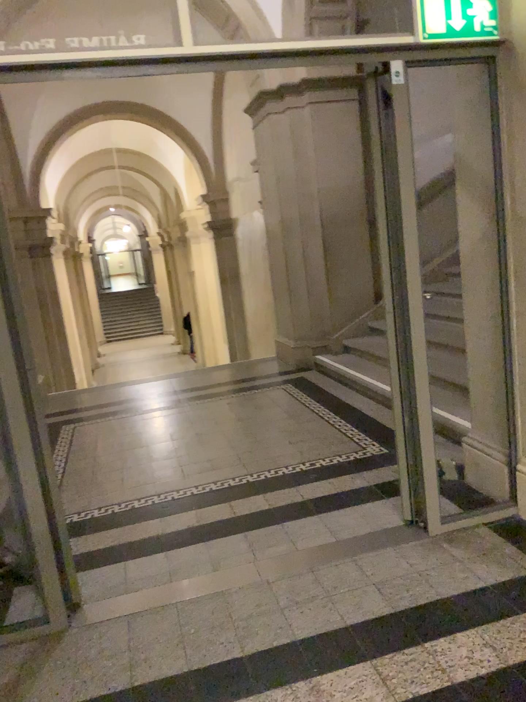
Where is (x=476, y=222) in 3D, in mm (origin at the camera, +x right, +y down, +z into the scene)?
(1033, -582, 2801)

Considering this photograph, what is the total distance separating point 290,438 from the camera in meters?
4.30

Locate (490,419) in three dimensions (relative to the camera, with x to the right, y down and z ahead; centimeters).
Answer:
(117, 39, 299)

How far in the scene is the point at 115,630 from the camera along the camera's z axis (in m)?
2.32

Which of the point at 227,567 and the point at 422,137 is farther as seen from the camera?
the point at 422,137

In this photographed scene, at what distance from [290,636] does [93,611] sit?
0.89m

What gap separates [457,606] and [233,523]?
1260 mm

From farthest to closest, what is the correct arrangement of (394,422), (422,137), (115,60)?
(422,137) → (394,422) → (115,60)

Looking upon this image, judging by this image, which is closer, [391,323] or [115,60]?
[115,60]

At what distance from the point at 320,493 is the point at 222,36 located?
7.76ft

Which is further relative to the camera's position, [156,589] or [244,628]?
[156,589]

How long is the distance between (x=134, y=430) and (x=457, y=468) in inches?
106

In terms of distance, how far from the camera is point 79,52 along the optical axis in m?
2.10

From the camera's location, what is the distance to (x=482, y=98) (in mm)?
2541

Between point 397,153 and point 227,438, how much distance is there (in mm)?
2631

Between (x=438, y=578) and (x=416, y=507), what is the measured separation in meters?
0.48

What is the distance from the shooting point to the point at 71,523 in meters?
3.27

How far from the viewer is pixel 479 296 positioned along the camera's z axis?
2.90m

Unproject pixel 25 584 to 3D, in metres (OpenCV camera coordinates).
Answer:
(-1.01, 1.03, 2.49)

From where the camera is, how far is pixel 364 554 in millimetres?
2646

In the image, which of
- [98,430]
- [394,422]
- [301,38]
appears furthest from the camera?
[98,430]

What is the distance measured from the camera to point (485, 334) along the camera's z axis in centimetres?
293

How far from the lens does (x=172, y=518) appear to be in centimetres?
322
